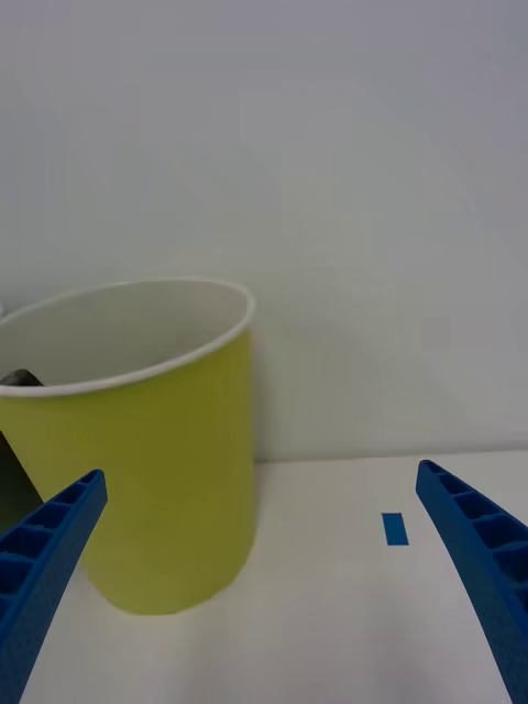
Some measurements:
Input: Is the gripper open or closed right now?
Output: It is open
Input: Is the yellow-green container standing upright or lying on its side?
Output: Standing upright
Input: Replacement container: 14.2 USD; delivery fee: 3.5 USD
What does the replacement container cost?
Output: The replacement container costs 14.2 USD.
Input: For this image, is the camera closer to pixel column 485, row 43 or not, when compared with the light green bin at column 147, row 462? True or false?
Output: False
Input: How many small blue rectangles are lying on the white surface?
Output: Just one
